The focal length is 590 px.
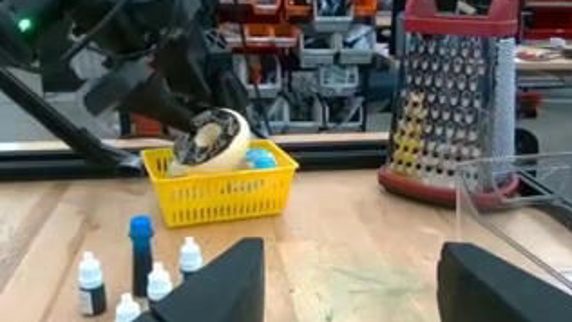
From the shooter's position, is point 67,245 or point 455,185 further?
point 455,185

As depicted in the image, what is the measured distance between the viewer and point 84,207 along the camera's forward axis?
653 millimetres

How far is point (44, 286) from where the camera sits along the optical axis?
0.484 m

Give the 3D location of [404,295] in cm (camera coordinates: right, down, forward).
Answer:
(9.6, 10.9, 47.2)

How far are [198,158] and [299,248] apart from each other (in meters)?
0.143

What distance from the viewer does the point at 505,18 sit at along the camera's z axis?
59.5cm

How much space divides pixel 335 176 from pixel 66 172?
34.2 cm

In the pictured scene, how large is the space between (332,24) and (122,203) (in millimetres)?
1723

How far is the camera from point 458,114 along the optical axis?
631mm

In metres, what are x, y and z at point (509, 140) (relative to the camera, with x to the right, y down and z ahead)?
(0.246, -0.023, 0.642)

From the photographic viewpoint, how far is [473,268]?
3.52 inches

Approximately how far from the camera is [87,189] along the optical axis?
0.709 m

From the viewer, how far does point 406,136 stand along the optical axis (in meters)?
0.674

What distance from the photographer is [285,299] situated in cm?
46.9

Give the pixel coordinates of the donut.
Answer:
(209, 143)

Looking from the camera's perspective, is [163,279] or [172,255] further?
[172,255]

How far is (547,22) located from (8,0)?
132.39 inches

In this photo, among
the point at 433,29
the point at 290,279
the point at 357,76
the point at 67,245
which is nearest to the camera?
the point at 290,279
